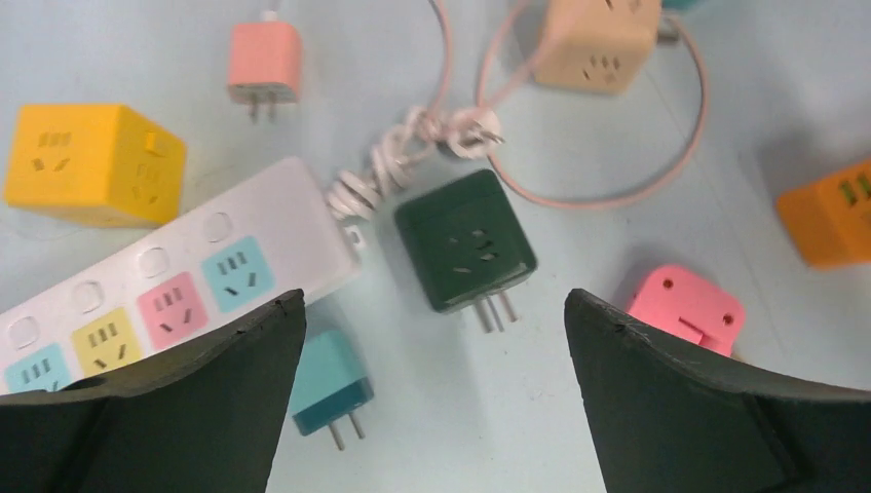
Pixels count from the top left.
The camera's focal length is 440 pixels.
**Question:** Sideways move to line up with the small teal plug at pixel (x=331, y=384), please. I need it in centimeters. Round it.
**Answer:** Left by 6 centimeters.

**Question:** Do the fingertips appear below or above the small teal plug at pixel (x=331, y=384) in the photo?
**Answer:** Above.

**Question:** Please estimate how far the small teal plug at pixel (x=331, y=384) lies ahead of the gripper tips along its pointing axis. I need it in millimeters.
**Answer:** 14 millimeters.

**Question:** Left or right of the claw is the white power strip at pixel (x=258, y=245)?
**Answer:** Left.

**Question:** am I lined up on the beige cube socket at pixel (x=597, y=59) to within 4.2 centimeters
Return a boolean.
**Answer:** False

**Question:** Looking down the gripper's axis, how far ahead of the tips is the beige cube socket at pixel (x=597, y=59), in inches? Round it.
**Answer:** 6 inches.

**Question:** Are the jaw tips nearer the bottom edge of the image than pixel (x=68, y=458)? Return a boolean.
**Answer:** False.

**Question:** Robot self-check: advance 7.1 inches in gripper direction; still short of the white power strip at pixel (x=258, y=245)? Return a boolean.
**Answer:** False

